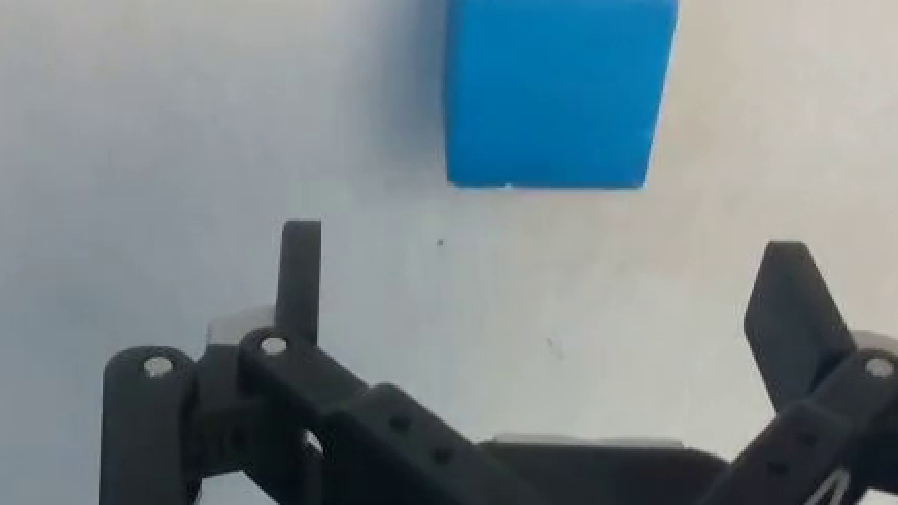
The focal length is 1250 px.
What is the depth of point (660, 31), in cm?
28.8
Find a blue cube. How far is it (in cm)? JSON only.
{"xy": [561, 1], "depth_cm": 28.5}
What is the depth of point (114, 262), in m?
0.39
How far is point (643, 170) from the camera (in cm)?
31.3
